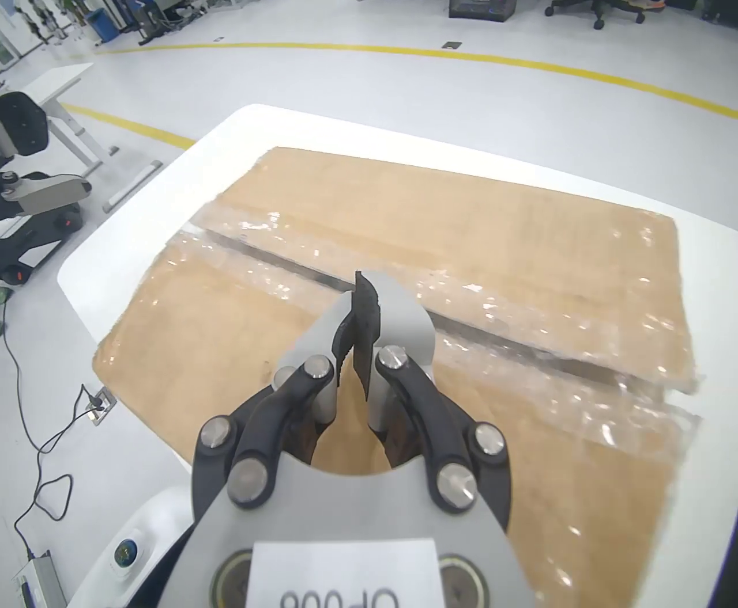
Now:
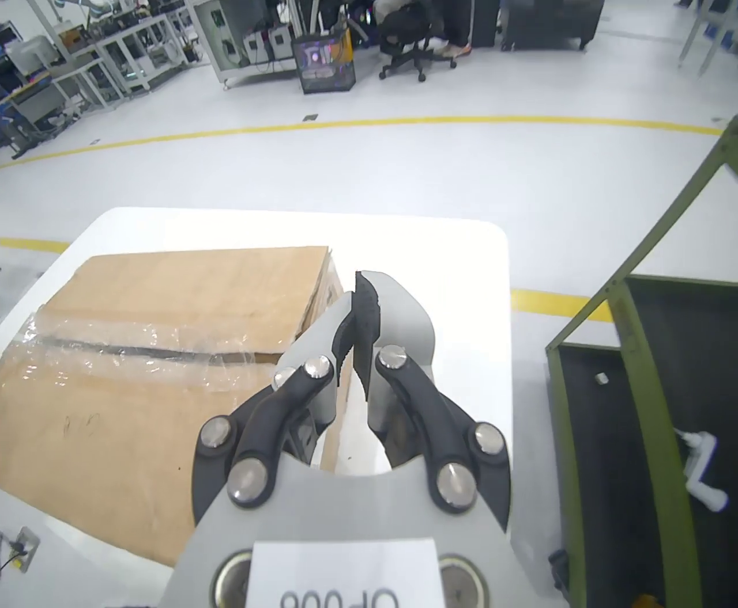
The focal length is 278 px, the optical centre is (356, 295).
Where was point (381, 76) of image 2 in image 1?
[548, 12]
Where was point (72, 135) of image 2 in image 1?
[198, 28]
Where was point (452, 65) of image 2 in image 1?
[638, 19]
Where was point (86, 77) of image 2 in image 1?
out of view
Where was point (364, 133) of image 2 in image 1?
[513, 75]
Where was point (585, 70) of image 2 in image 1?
out of view
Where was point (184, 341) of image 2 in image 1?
[450, 309]
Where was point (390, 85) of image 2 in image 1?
[556, 24]
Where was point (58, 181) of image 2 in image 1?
[183, 73]
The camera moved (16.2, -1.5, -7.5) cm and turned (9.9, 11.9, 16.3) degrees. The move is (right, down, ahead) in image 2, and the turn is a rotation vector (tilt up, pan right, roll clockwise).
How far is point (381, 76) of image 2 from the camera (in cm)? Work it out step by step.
In image 1: (548, 12)
Lens distortion: too large to triangulate
Depth ≈ 239.5 cm
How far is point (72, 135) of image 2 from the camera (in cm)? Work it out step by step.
In image 1: (198, 28)
Lens distortion: too large to triangulate
Depth ≈ 312.5 cm
